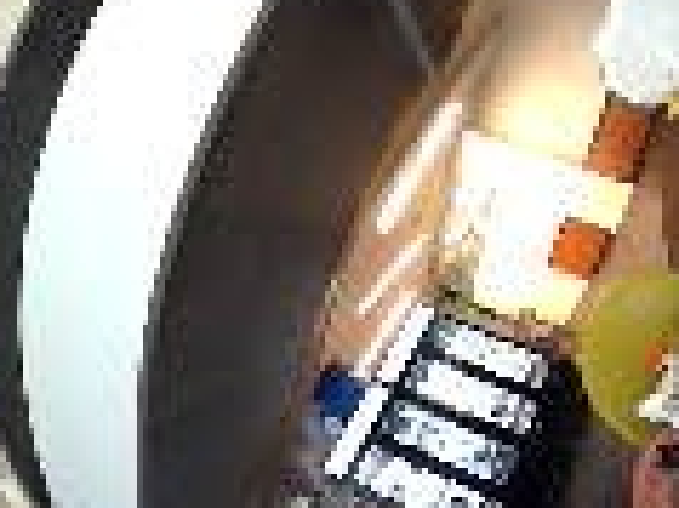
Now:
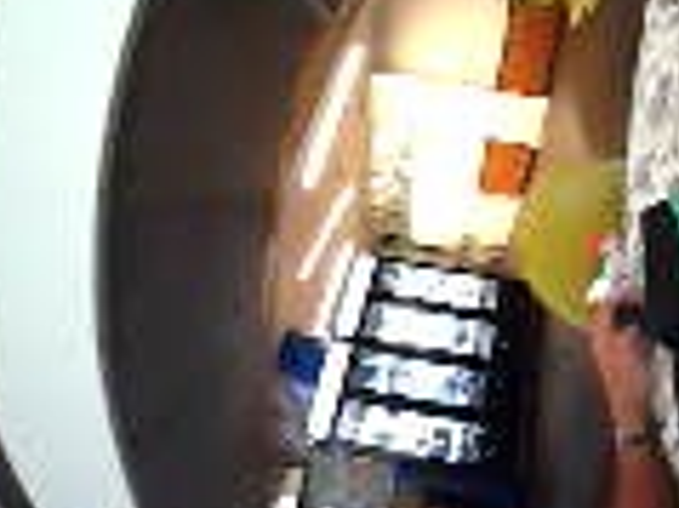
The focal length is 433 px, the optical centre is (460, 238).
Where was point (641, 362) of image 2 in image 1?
[678, 506]
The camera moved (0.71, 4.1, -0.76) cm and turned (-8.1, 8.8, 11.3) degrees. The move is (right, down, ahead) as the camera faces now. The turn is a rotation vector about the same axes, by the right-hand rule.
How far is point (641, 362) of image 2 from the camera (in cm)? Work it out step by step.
Match in image 1: (678, 506)
Lens distortion: too large to triangulate
Estimated depth: about 46.4 cm
